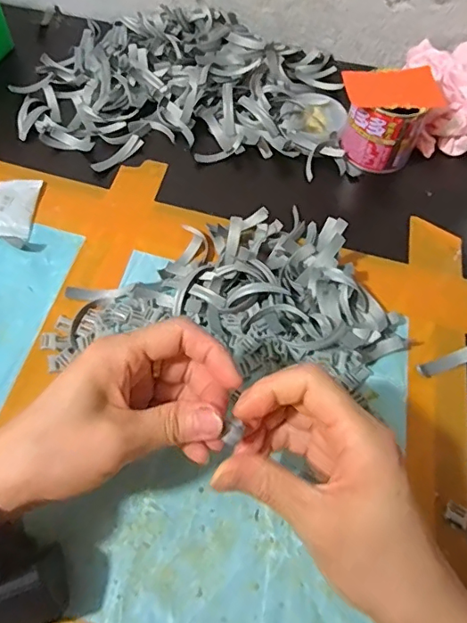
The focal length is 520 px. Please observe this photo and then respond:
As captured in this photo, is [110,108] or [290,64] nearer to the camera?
[110,108]

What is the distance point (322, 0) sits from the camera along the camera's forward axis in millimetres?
505

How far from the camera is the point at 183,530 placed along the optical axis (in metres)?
0.330

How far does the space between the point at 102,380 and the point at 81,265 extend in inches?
6.65

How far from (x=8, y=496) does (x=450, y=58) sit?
0.499 metres

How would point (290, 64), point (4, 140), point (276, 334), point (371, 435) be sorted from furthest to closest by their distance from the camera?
point (290, 64) → point (4, 140) → point (276, 334) → point (371, 435)

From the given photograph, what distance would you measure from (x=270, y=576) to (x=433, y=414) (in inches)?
5.86

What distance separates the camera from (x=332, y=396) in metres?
0.267

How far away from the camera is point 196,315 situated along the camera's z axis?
1.259 feet

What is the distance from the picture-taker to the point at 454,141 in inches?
18.96

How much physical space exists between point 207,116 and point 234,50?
0.295 ft

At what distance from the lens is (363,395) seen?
376 mm

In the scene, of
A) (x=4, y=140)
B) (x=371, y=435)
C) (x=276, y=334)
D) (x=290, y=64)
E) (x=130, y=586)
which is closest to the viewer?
(x=371, y=435)

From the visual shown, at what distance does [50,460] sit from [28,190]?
274mm

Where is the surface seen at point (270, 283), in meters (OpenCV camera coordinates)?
(0.027, -0.022, 0.383)

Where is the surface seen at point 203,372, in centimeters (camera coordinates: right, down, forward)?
(-1.7, 3.2, 30.1)

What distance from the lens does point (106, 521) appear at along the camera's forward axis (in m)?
0.329

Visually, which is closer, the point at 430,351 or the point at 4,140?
the point at 430,351

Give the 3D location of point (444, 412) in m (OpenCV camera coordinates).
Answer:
(0.143, 0.065, 0.376)

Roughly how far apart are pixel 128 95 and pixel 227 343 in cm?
28.3

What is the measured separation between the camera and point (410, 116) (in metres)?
0.419

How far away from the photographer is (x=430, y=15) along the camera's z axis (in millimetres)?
495

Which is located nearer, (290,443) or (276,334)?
(290,443)
